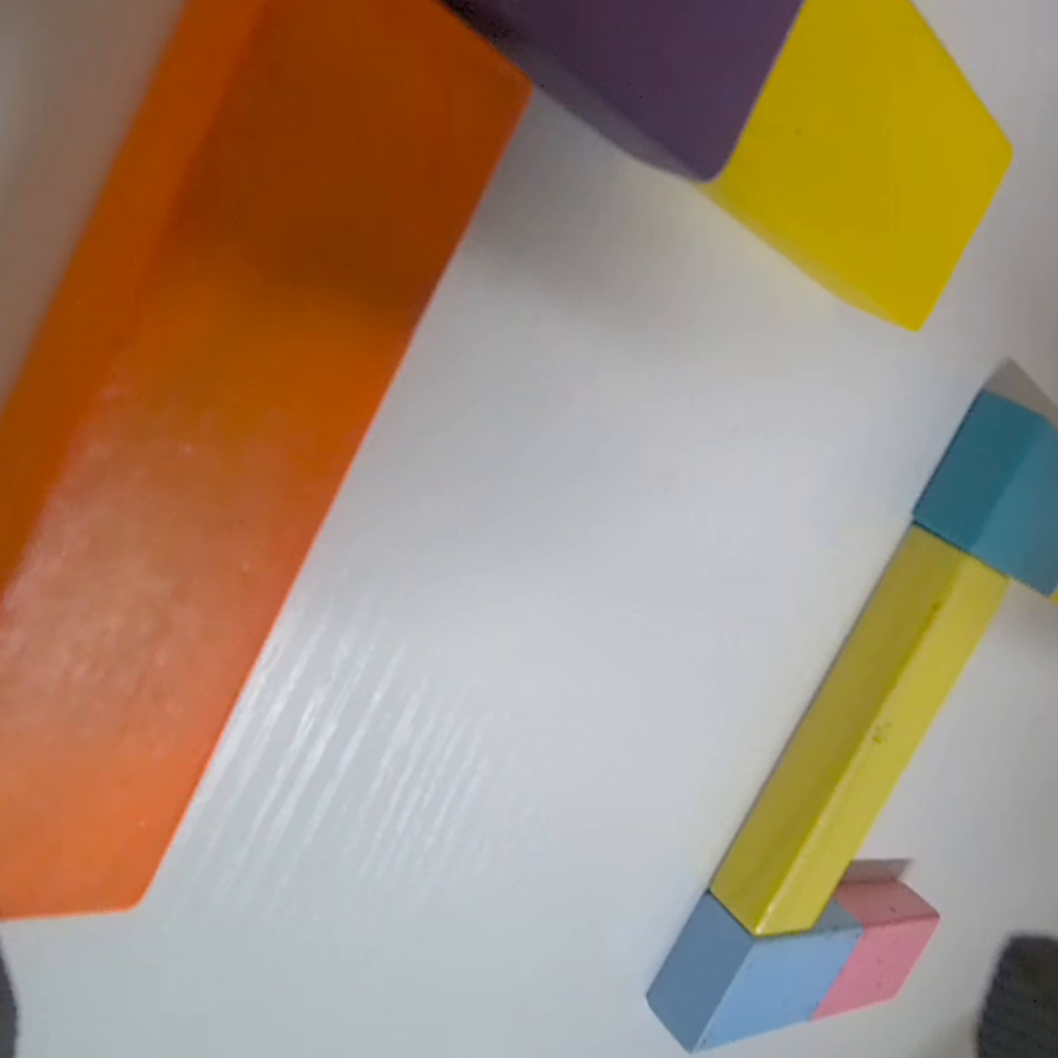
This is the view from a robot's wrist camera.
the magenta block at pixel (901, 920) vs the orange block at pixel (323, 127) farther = The magenta block
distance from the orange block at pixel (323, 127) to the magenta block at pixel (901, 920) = 27.6 cm
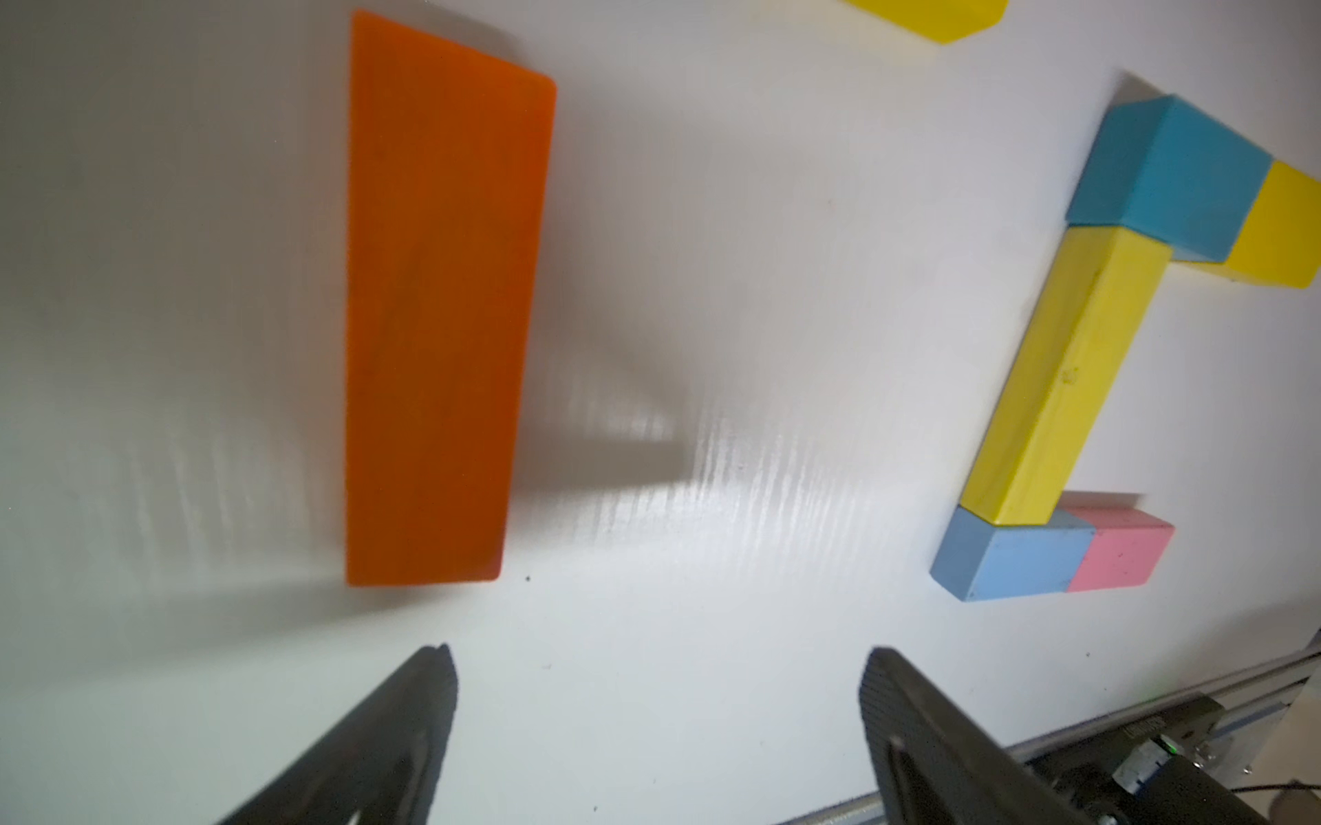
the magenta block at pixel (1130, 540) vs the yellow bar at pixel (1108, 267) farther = The magenta block
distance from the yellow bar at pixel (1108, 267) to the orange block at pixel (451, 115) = 17.0 cm
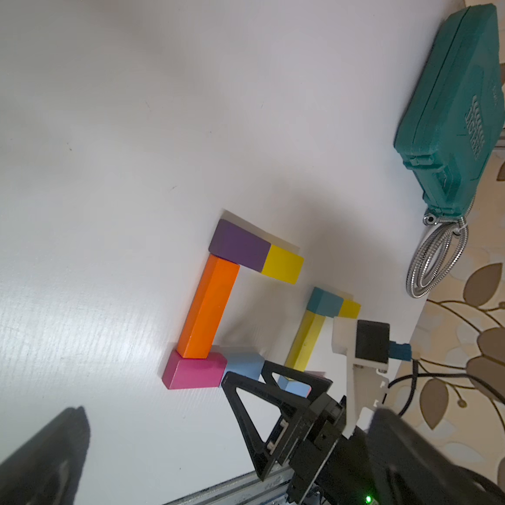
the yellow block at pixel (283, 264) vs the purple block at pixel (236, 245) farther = The yellow block
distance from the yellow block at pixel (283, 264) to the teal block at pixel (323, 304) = 11.1 cm
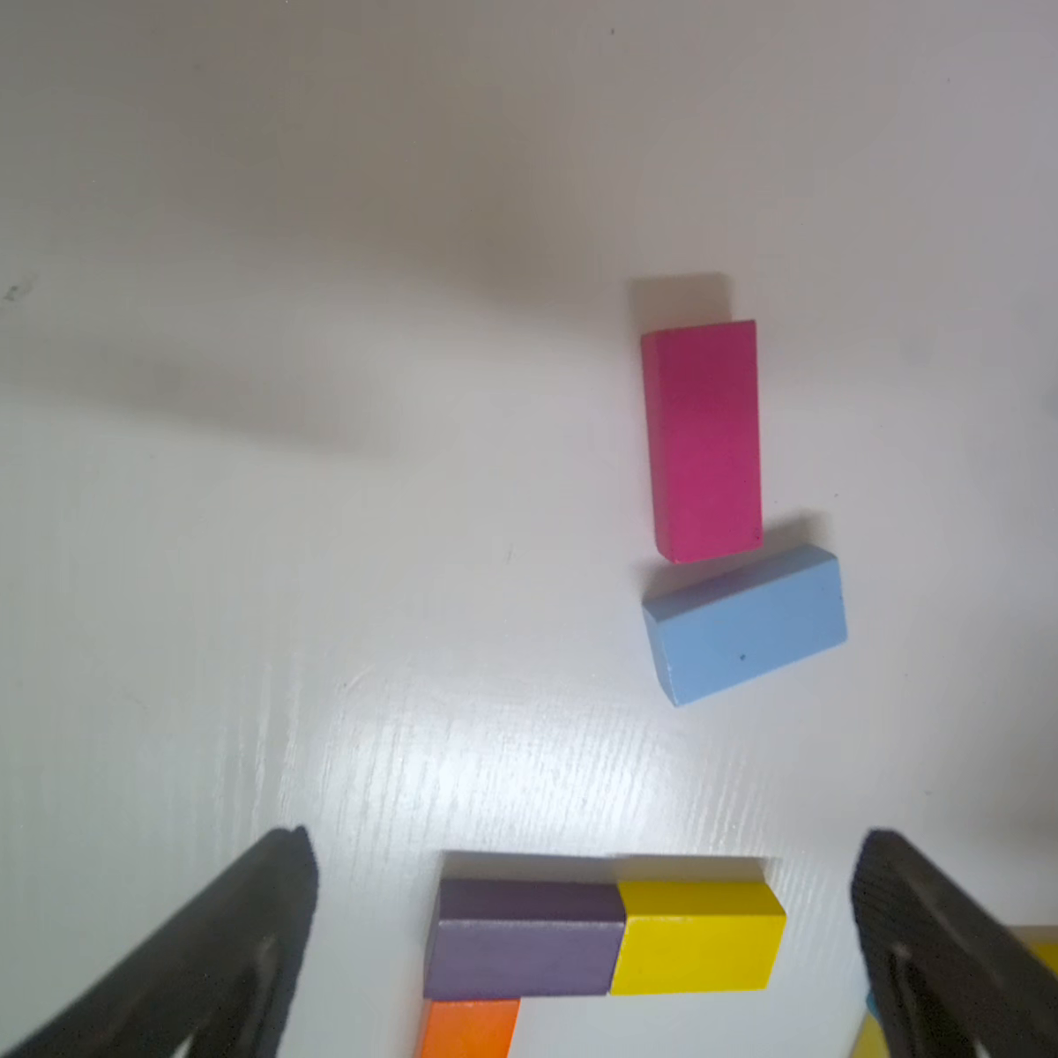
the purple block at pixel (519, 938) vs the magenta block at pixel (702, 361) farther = The purple block
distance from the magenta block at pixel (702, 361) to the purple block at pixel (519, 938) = 17.1 cm
